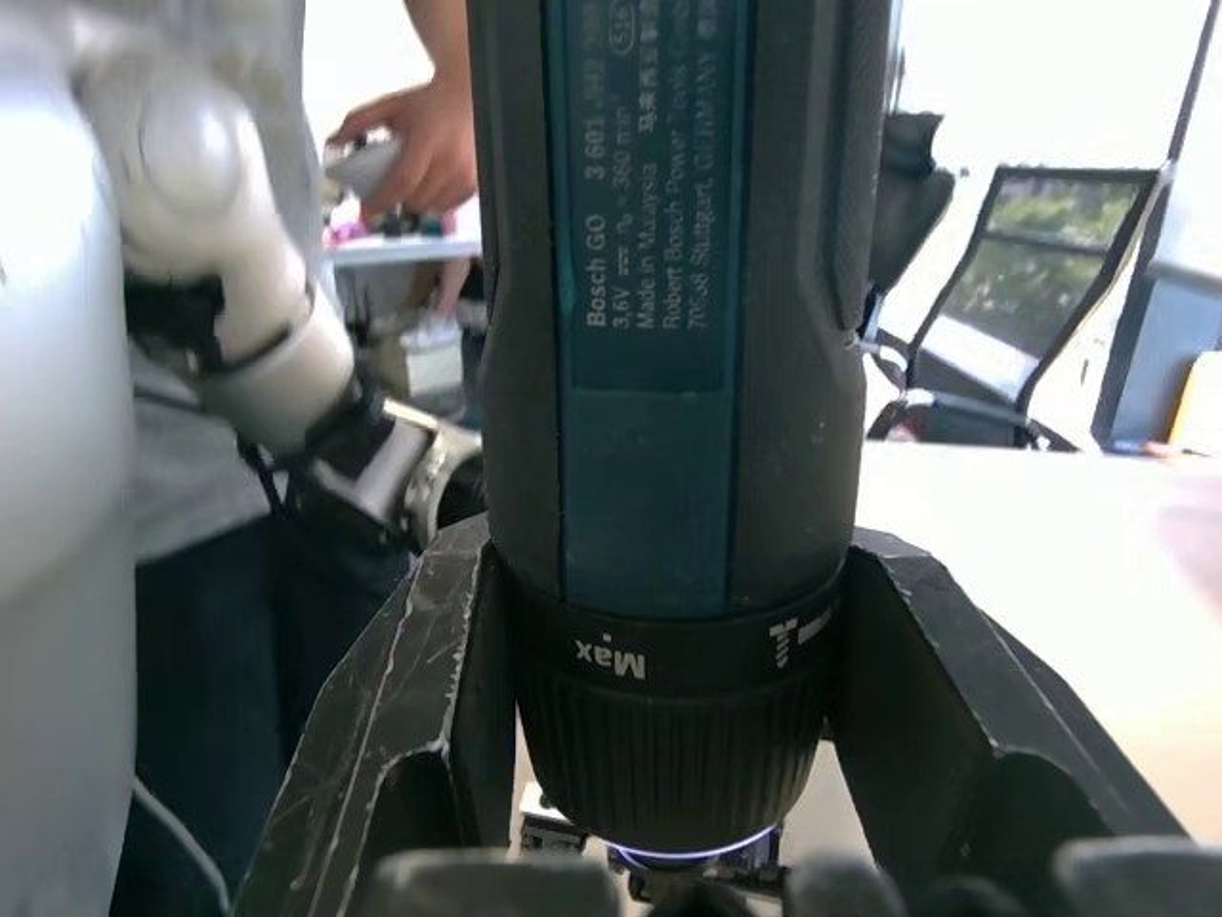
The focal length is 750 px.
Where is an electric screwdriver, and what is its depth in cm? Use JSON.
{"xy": [676, 167], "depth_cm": 5.8}
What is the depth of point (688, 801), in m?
0.081
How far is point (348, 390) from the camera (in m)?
0.324
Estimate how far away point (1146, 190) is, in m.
1.056
